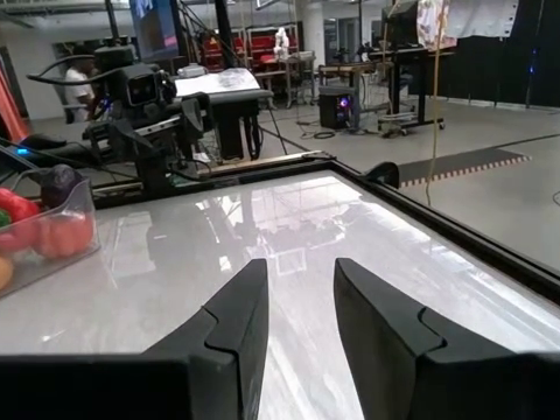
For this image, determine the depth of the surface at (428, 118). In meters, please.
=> around 4.40 m
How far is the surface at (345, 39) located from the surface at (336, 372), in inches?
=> around 207 in
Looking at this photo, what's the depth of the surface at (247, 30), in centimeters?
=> around 478 cm
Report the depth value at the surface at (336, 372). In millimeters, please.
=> around 298 mm
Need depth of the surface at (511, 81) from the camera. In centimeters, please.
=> around 447 cm
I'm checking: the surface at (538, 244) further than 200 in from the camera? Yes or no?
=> no
